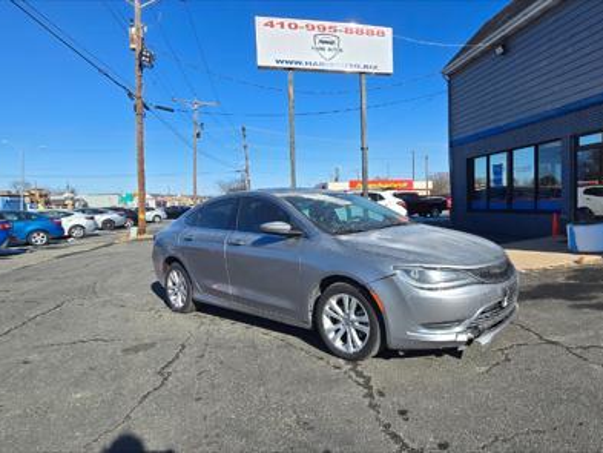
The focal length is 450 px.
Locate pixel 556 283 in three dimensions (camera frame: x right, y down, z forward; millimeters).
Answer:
(3672, 822, 5980)

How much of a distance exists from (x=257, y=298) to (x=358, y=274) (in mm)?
1374

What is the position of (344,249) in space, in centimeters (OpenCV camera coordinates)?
(37, 19, 367)

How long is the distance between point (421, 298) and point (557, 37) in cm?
1078

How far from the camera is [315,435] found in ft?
8.67

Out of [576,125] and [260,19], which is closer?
[576,125]

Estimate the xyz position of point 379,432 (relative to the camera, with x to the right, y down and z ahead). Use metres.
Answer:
(0.47, 1.21, 2.59)

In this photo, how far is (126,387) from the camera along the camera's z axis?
3.60 metres

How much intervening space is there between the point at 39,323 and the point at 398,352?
14.5ft

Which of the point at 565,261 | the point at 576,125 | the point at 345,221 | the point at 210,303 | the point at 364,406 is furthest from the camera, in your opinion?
the point at 576,125

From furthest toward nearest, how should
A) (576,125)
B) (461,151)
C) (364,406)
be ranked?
(461,151)
(576,125)
(364,406)

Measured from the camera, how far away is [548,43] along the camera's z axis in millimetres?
10937

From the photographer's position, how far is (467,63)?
14948mm

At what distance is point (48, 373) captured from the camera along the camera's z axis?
4.05 meters

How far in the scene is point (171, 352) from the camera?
14.1 feet

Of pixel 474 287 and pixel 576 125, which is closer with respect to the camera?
pixel 474 287

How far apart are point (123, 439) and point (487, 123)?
14.0 metres

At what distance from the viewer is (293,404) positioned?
3.04m

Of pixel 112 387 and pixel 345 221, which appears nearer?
pixel 112 387

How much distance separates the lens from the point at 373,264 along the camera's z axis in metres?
3.41

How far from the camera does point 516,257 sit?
7848 millimetres

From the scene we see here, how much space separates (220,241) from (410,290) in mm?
2429

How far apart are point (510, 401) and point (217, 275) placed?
3.23 m
